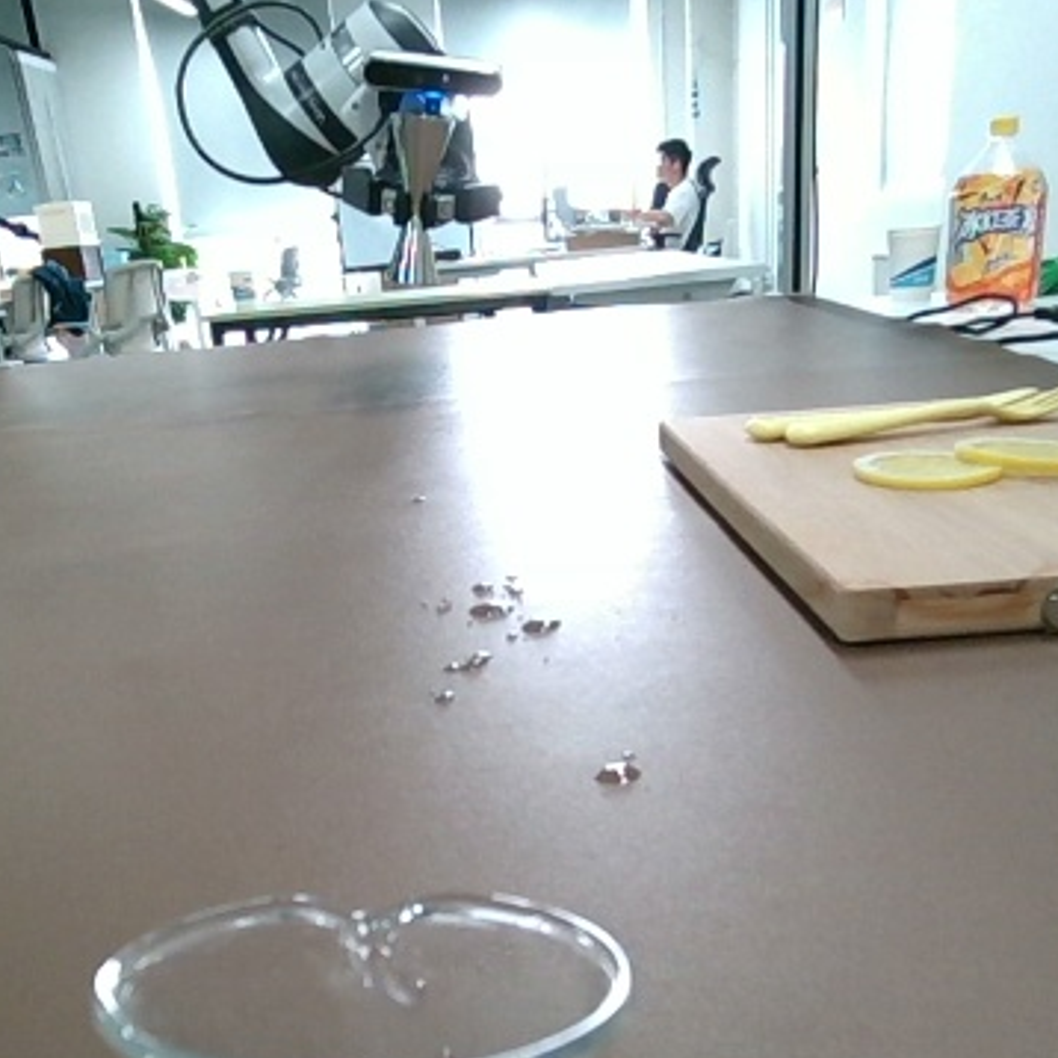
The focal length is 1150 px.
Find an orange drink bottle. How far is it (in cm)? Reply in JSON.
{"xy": [997, 205], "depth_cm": 125.8}
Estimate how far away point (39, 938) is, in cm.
23.2
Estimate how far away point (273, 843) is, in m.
0.26
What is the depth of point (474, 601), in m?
0.42
